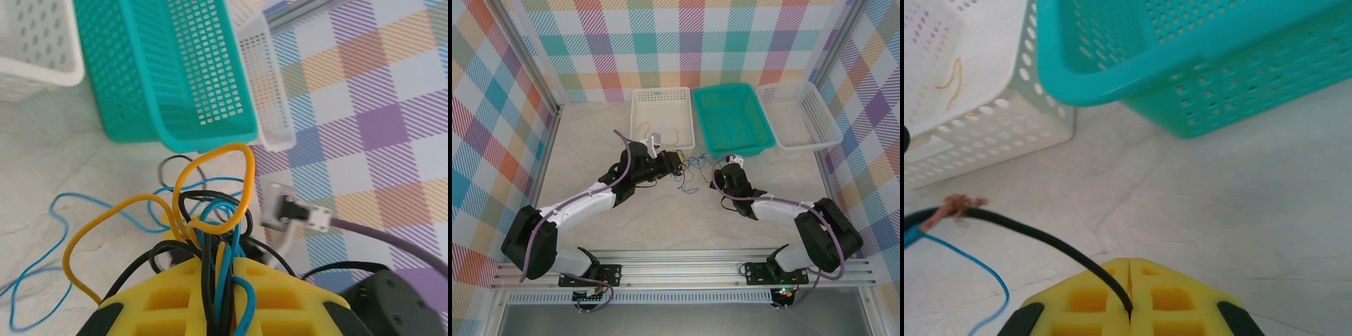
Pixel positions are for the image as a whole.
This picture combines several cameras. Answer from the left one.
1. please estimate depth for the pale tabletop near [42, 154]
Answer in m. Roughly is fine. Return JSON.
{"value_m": 0.25}
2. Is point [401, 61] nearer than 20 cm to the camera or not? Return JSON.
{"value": false}
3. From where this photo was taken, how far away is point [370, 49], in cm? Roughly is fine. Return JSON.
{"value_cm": 62}
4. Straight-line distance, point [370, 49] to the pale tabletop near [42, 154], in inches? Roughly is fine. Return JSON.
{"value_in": 27}
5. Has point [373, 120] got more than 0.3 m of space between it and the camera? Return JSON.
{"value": true}
